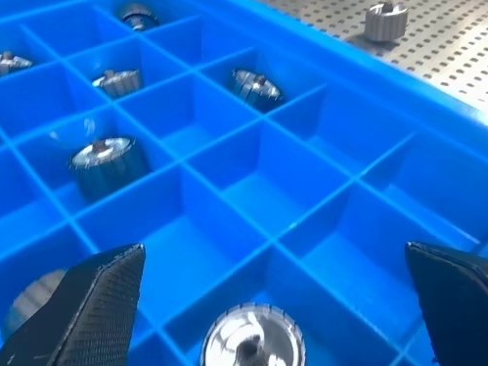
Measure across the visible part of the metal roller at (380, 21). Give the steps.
Actual size ~ 3.9 cm
Edges: (365, 21), (407, 21)
Size in the image = 407 - 365 = 42 px
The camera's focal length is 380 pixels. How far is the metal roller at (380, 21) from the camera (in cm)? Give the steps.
Distance = focal length * actual size / size in the image = 380 * 3.9 / 42 = 35.3 cm
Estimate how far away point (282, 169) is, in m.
0.202
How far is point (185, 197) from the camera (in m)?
0.184
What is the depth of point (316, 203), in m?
0.195
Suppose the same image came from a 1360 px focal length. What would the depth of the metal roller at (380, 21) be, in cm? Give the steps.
Distance = focal length * actual size / size in the image = 1360 * 3.9 / 42 = 126.3 cm
